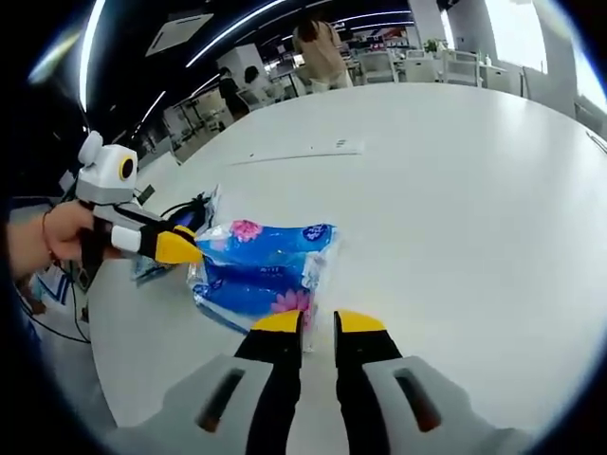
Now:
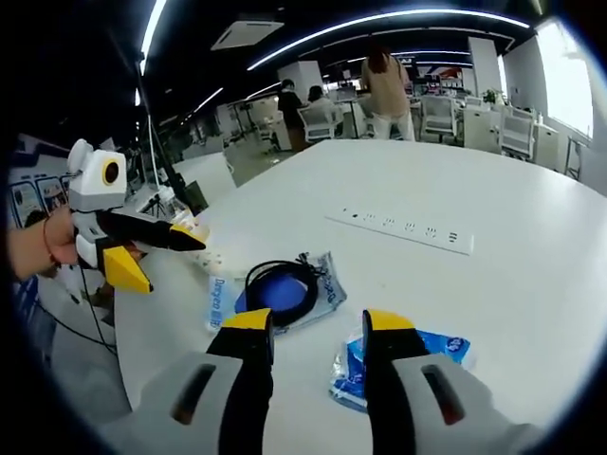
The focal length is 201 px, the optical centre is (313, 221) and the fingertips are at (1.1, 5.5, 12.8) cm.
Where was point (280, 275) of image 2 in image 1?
[184, 213]
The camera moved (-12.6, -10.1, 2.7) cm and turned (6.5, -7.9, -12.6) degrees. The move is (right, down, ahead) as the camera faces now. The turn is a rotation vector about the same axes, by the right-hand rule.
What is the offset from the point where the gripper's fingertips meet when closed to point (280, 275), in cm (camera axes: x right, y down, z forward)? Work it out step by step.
Same point in image 1: (184, 213)
Lens distortion: too large to triangulate
Estimated depth ≈ 29.6 cm
Right of the camera ≈ -5.2 cm
Down from the camera ≈ 8.3 cm
From the fingertips = (right, down, depth) − fingertips = (-5.2, 8.3, 29.6) − (1.1, 5.5, 12.8) = (-6.3, 2.8, 16.8) cm
If I closed now, would that point be between the fingertips? no
